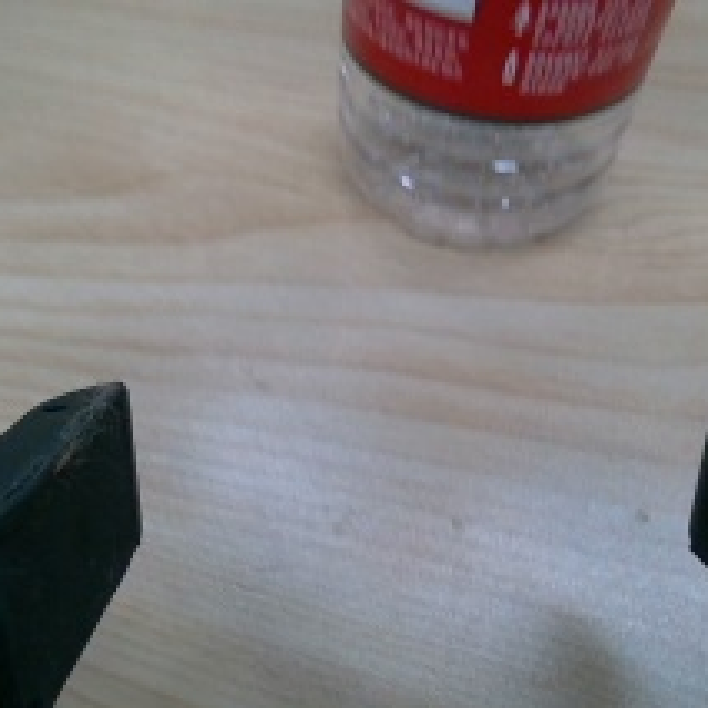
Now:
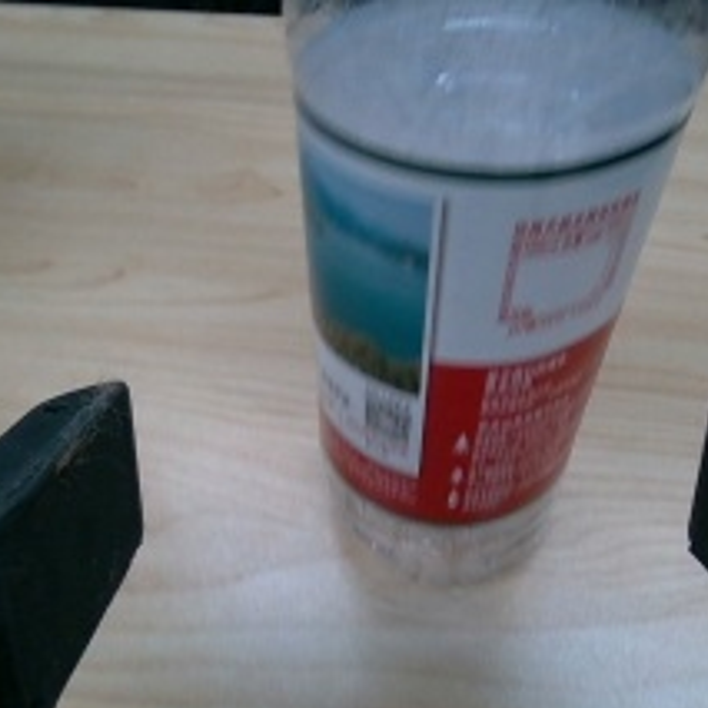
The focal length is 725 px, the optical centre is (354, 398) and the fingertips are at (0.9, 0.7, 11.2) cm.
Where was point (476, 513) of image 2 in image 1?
[535, 106]
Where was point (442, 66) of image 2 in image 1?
out of view
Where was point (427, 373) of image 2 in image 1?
out of view
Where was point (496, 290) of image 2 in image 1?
out of view
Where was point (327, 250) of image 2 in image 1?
out of view
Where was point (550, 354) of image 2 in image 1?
out of view
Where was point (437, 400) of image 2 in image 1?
out of view
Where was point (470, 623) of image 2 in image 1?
[502, 291]
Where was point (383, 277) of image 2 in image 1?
out of view
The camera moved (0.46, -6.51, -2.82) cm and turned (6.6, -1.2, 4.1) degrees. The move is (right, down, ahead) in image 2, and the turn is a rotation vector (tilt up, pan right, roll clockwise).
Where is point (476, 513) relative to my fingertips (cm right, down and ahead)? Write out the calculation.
In image 1: (535, 106)
Lens distortion: small
With the camera's turn undone = (535, 106) rotated by (-6.6, 1.2, -4.1) degrees = (526, 186)
Parallax in y = 186 - 513 = -327 px
Pixels from centre = 186 - 398 = -212 px
Depth = (focal length × move down - pixels from centre × move ahead) / parallax = (725 × (-6.51) - (-212) × (-2.82)) / (-327) = (-4719.75 - 597.84) / (-327) = -5317.59 / (-327) = 16.3 cm
Right of the camera = (x - centre x) × depth / focal length = (476 - 354) × 16.3 / 725 = 2.7 cm
Down from the camera = (y - centre y) × depth / focal length = (513 - 398) × 16.3 / 725 = 2.6 cm
Offset = (right, down, depth) - fingertips = (2.7, 2.6, 16.3) - (0.9, 0.7, 11.2) = (1.8, 1.9, 5.1) cm
If I closed now, would that point be between the fingertips? no
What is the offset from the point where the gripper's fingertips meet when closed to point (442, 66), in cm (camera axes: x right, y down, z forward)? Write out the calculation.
In image 1: out of view, so can't triangulate
Estimated depth ≈ 9.7 cm
Right of the camera = (x - centre x) × depth / focal length = (442 - 354) × 9.7 / 725 = 1.2 cm
Down from the camera = (y - centre y) × depth / focal length = (66 - 398) × 9.7 / 725 = -4.4 cm
Offset = (right, down, depth) - fingertips = (1.2, -4.4, 9.7) - (0.9, 0.7, 11.2) = (0.3, -5.1, -1.5) cm
If I closed now, would that point be between the fingertips? no
